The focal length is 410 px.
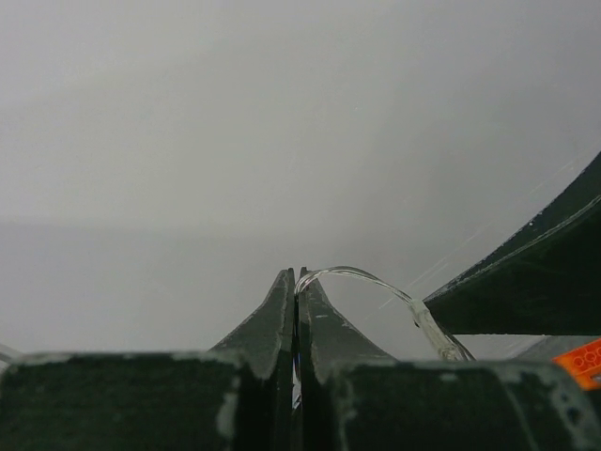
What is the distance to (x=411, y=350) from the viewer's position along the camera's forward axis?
0.61 meters

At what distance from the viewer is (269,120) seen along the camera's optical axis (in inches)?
16.44

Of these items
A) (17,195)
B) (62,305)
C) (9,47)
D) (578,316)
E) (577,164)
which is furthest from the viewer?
(62,305)

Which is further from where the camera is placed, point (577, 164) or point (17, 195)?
point (577, 164)

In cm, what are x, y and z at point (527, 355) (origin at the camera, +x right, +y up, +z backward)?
(34.5, -19.8, -61.0)

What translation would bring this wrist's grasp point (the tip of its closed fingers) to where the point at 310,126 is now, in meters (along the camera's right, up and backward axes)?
(0.011, 0.122, -0.275)

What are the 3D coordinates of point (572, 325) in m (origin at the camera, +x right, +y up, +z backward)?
(0.089, -0.033, -0.130)

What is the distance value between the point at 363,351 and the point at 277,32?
36.1 centimetres

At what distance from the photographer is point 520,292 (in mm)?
127

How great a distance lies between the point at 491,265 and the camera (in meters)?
0.13

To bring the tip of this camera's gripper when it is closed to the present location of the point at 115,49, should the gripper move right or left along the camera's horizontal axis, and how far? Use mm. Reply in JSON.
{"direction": "left", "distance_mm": 168}

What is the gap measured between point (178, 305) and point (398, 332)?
0.31 m

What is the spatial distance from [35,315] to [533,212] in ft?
2.11

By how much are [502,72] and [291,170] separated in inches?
9.45

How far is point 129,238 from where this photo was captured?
1.554ft

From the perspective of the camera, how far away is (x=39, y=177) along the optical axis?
0.43m

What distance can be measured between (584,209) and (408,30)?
334 millimetres

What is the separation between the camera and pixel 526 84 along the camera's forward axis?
421 mm

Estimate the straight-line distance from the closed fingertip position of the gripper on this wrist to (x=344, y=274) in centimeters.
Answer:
38.8

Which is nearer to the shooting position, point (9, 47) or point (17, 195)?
point (9, 47)

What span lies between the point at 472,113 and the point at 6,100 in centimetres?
46.6

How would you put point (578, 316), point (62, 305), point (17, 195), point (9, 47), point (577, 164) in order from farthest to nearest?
point (62, 305), point (577, 164), point (17, 195), point (9, 47), point (578, 316)

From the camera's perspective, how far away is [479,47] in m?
0.40

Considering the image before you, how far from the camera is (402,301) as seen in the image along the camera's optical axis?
559 millimetres

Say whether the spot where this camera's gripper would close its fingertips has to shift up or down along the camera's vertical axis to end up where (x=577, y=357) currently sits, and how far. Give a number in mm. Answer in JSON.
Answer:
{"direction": "down", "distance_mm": 158}

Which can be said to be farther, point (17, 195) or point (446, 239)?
point (446, 239)

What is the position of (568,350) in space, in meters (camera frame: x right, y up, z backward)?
(0.379, -0.177, -0.566)
